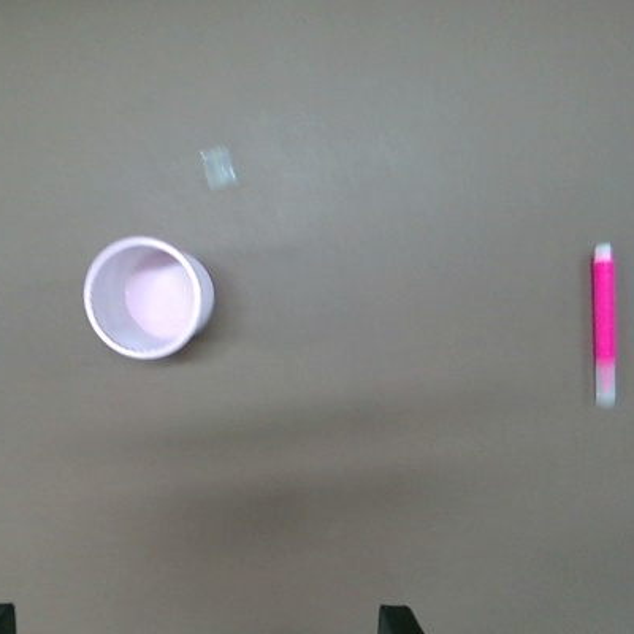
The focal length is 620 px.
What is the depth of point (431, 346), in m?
0.539
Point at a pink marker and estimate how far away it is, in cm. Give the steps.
Location: (604, 276)
Edge pixels: (604, 244), (604, 406)
Apparent size = 406 − 244 = 162 px
Actual size ≈ 13.9 cm
Depth = focal length × actual size / apparent size = 620 × 13.9 / 162 = 53.2 cm
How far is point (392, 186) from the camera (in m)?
0.516
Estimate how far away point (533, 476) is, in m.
0.554
